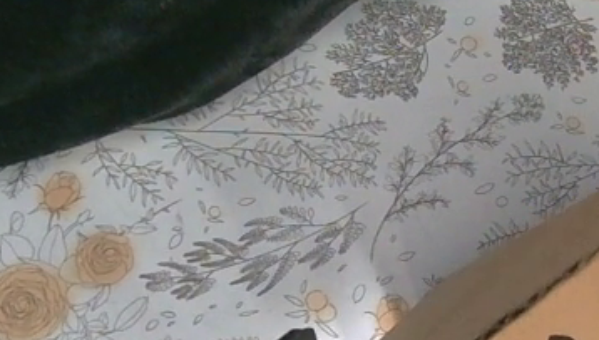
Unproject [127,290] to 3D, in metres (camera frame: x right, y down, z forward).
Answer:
(-0.081, 0.059, 0.365)

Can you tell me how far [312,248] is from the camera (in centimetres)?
36.7

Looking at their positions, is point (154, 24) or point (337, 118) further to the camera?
point (337, 118)

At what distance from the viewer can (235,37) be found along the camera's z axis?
0.31 m

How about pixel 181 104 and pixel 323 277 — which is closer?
pixel 181 104

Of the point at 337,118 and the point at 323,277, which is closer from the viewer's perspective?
the point at 323,277

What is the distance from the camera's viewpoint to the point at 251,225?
0.37 meters

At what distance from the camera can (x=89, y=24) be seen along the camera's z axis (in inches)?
11.22

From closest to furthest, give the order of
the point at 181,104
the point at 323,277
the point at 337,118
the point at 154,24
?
1. the point at 154,24
2. the point at 181,104
3. the point at 323,277
4. the point at 337,118

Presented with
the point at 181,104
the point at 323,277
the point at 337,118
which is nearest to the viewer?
the point at 181,104

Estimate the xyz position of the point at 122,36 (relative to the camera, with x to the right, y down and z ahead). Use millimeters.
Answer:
(-64, -49, 296)

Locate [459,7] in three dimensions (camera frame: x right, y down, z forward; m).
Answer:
(0.090, -0.090, 0.404)

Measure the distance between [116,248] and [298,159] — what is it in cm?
9.9

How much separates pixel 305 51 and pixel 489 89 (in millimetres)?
101

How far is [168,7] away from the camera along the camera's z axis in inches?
11.39

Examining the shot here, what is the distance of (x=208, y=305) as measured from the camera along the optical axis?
36.1cm

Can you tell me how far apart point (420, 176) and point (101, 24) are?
169mm

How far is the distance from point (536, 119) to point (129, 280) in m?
0.23

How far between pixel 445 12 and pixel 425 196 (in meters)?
0.11

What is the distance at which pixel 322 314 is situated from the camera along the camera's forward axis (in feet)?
1.17

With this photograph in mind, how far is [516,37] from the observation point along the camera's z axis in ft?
1.30

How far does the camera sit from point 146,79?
320mm

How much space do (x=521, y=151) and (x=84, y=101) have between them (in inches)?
8.37
